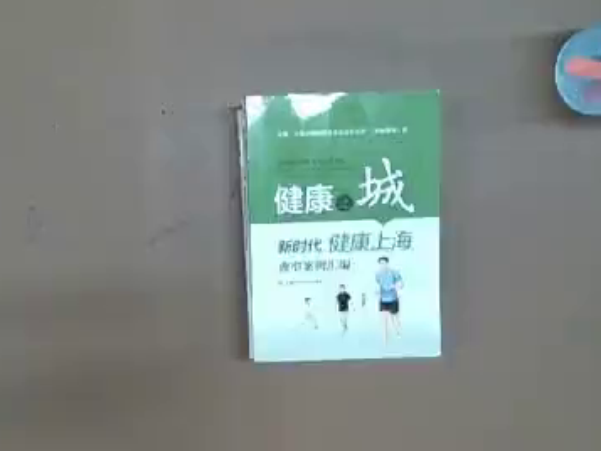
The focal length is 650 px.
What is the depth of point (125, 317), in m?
0.636
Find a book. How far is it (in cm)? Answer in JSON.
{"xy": [339, 167], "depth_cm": 58.1}
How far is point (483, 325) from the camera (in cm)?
64.2
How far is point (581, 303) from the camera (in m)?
0.641
